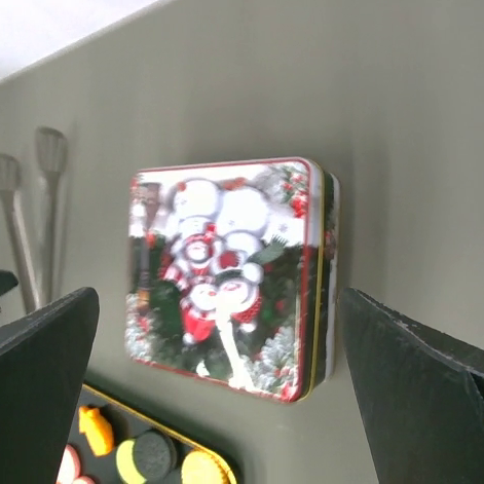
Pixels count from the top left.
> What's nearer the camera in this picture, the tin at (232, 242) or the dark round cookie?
the tin
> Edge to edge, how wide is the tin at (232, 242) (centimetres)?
approx. 17.4 cm
